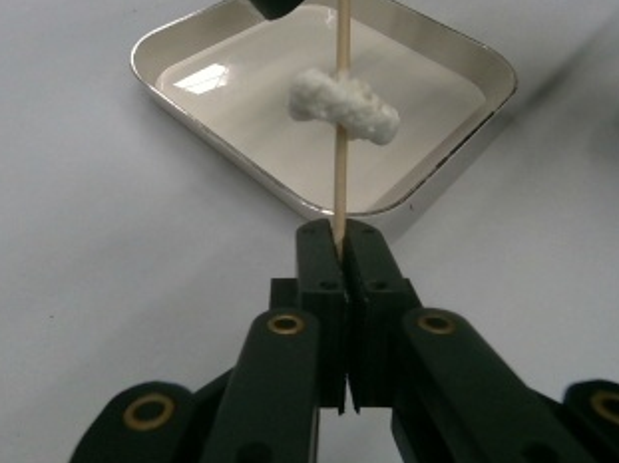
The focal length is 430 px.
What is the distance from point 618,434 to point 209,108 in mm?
194

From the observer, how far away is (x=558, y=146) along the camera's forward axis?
22.0 cm

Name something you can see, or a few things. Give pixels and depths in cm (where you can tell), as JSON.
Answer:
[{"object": "thin wooden skewer", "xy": [341, 165]}, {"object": "white table", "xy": [14, 239], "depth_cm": 15.5}]

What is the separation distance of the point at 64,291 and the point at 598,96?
0.285 m

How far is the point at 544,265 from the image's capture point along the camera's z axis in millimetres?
176

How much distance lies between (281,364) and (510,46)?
27.9 centimetres

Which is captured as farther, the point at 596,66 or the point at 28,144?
the point at 596,66

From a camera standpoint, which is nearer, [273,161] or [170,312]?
[170,312]

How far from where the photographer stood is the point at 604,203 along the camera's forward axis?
20.0 centimetres

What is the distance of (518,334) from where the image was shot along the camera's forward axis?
0.157m

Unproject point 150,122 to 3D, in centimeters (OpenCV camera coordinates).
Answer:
(-7.5, -5.1, 19.9)

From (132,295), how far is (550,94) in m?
0.240

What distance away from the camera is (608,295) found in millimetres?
171

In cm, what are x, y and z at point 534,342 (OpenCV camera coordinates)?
(7.9, 3.9, 15.6)

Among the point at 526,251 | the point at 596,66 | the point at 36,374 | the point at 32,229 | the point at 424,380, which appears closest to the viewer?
the point at 424,380

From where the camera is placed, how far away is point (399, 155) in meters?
0.201

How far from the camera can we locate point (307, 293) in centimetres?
7.8

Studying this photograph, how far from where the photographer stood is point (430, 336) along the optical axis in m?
0.067
